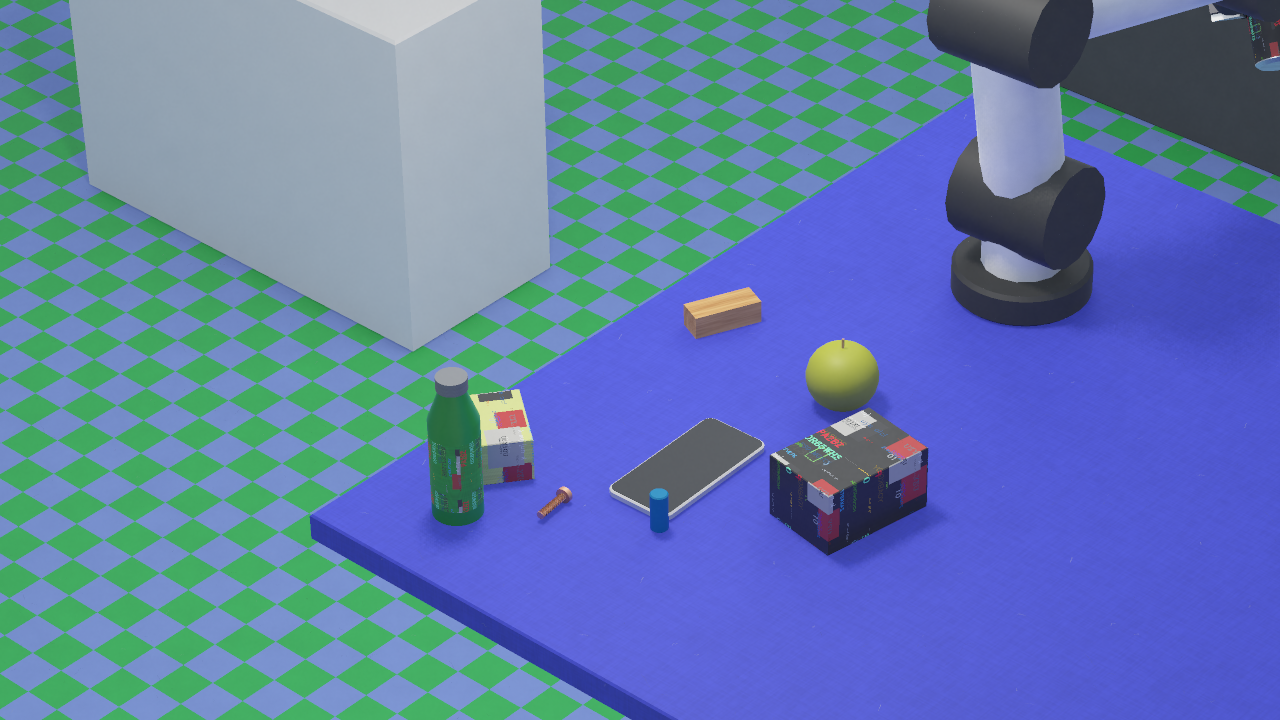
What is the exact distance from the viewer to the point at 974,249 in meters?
3.890

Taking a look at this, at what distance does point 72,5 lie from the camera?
5.447 metres

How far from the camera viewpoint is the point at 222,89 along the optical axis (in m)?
5.289

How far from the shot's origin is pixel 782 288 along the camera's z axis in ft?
12.798

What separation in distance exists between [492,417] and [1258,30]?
0.981 meters

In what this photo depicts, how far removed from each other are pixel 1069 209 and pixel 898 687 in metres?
0.620

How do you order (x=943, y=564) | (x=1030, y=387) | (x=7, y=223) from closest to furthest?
(x=943, y=564)
(x=1030, y=387)
(x=7, y=223)

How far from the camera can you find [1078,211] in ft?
12.478

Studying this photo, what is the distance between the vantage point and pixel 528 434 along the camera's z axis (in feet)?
11.887

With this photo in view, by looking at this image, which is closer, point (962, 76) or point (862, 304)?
point (862, 304)

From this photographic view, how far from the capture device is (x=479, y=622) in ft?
11.455

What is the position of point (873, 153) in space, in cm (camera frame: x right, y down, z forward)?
(33.9, -30.0, 566.2)

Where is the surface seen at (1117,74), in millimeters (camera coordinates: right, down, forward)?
(700, -418, 5714)

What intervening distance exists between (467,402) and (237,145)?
1.869 m

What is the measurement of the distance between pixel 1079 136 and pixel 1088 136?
13mm

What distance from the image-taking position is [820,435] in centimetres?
357.8

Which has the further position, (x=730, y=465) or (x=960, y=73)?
(x=960, y=73)
